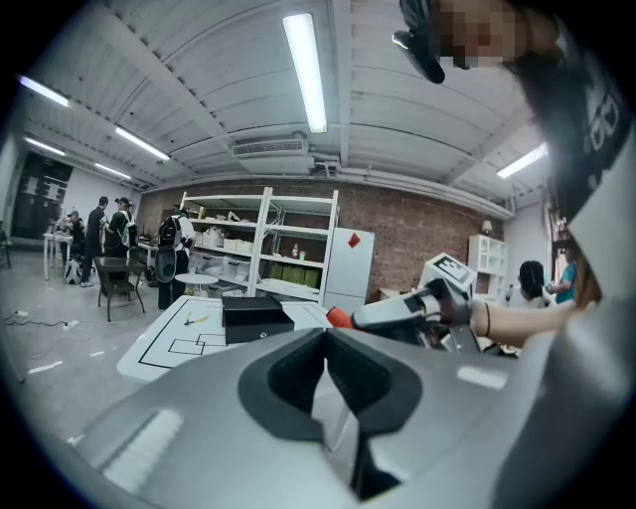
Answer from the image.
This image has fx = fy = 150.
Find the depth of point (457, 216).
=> 2.32 metres
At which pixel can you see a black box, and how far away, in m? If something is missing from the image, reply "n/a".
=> (256, 316), 0.56 metres
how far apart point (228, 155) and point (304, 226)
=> 2.29 metres
